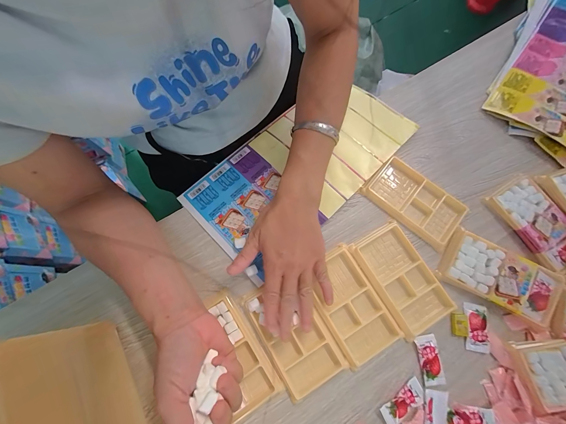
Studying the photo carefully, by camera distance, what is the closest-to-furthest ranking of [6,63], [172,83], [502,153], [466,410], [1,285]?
[6,63]
[172,83]
[466,410]
[502,153]
[1,285]

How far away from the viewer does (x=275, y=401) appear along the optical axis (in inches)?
11.98

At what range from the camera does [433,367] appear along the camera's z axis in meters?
0.315

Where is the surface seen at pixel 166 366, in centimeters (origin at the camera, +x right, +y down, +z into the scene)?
(-10.2, 13.5, 22.2)

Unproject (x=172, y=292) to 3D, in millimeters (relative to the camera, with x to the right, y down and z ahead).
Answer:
(-117, 85, 268)

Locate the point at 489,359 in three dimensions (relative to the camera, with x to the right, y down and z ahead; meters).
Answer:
(0.264, 0.188, 0.324)

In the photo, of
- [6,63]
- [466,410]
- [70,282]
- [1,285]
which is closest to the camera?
[6,63]

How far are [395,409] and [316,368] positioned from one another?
0.100 m

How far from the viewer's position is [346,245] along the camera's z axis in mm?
348

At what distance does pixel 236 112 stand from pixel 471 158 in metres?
0.360

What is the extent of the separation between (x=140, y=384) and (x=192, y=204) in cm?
23.0

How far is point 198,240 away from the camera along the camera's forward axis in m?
0.350

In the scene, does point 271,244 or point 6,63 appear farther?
point 271,244

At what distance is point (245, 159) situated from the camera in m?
0.382

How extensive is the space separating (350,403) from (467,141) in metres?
0.410

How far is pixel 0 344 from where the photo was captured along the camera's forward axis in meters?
0.189

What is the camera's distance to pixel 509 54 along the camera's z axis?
431mm

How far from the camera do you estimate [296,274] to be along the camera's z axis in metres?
0.295

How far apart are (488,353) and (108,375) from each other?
45.2 cm

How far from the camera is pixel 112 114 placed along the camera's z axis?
0.229 meters

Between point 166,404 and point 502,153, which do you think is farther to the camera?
point 502,153

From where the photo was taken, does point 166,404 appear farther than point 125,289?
No

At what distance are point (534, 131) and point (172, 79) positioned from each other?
1.676ft
